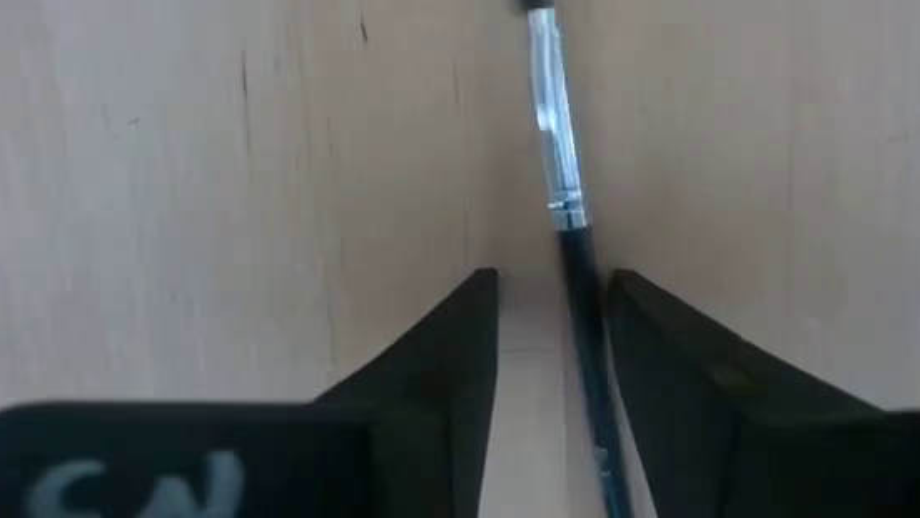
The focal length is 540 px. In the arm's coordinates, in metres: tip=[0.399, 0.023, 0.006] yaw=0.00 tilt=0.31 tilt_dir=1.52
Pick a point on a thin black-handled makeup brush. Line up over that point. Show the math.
Thin black-handled makeup brush: pixel (555, 167)
Spot straight below the gripper: (549, 308)
Gap right in the picture ≈ 0.000 m
Gap up in the picture ≈ 0.028 m
Picture right, in the arm's axes = (cos(yaw), sin(yaw)) = (cos(0.00), sin(0.00)) = (1.000, 0.000)
Picture up, in the arm's axes = (-sin(yaw), cos(yaw)) = (0.000, 1.000)
Move = gap right × picture right + gap up × picture up = 0.000 × (1.000, 0.000) + 0.028 × (0.000, 1.000) = (0.000, 0.028) m
New position = tip + move = (0.399, 0.023) + (0.000, 0.028) = (0.399, 0.051) m
Length of the move = √(0.000² + 0.028²) = 0.028 m
Lined up already (within 0.02 m)? 0.028 ≥ 0.02, so no
